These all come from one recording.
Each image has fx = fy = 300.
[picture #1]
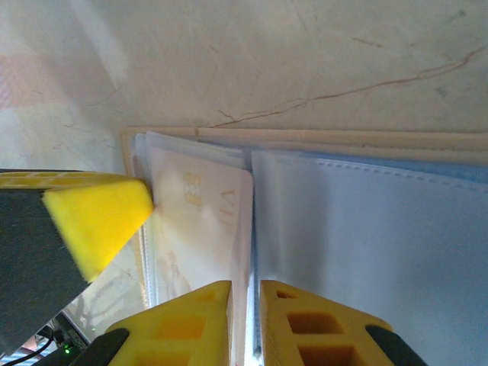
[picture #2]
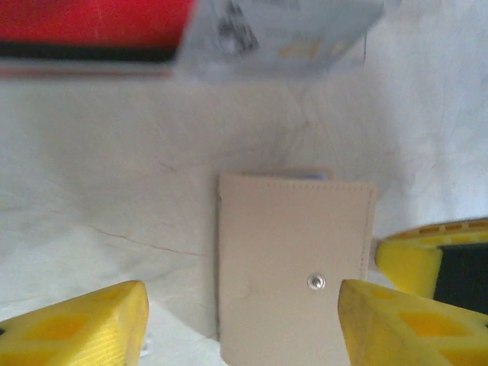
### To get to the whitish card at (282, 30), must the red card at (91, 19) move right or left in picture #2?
Right

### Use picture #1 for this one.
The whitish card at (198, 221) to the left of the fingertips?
Yes

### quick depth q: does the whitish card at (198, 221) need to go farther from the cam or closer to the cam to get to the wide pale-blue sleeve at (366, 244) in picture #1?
Closer

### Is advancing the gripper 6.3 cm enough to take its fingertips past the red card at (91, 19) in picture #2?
Yes

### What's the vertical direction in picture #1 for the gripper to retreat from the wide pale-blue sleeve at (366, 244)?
Down

